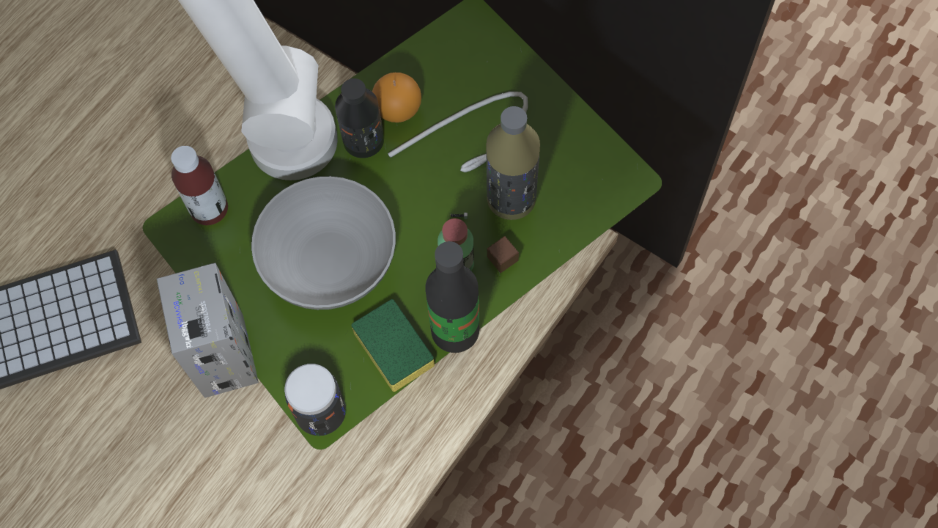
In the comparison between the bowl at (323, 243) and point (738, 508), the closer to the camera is the bowl at (323, 243).
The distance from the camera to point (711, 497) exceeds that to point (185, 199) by 0.6 metres.
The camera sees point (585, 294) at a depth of 2.3 metres.
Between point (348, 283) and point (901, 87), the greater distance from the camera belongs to point (901, 87).
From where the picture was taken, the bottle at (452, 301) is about 1.3 metres away.
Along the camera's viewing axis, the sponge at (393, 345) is 1.5 metres out.
